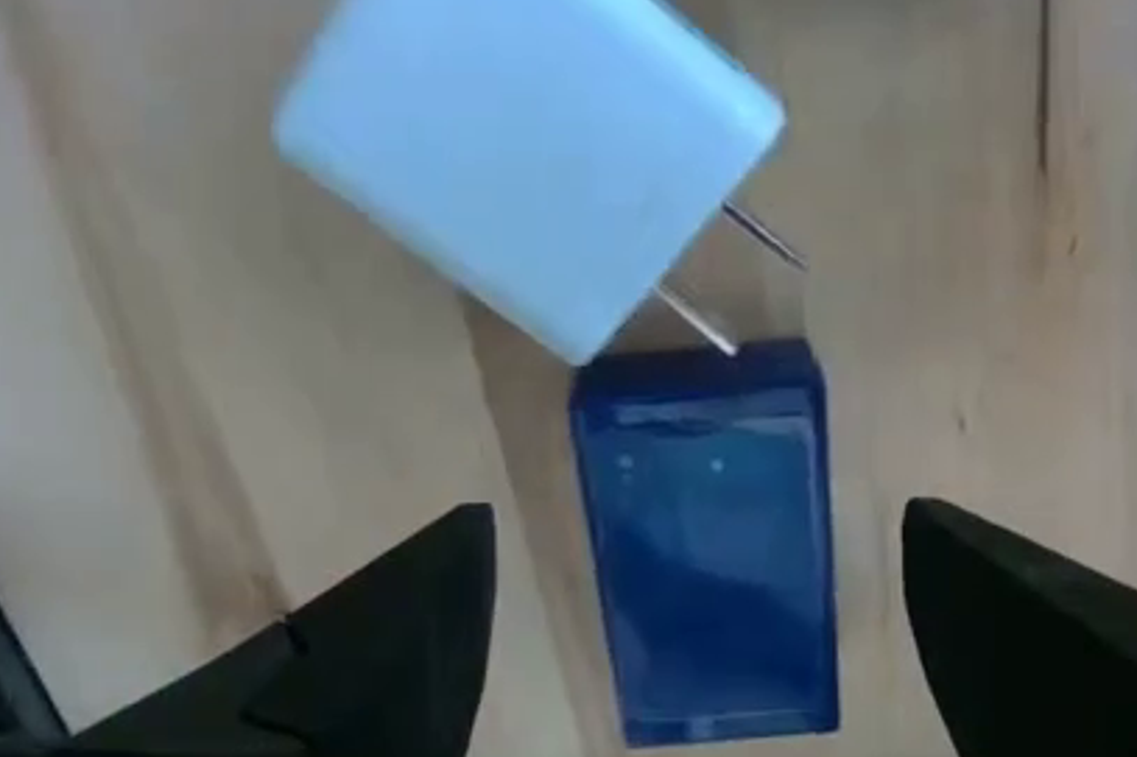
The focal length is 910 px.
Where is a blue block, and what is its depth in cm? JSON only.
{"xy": [705, 574], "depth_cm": 13.5}
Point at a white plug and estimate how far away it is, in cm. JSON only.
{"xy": [526, 127], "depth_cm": 9.9}
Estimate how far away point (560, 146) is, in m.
0.099
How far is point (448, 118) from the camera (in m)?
0.098
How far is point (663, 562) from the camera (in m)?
0.134
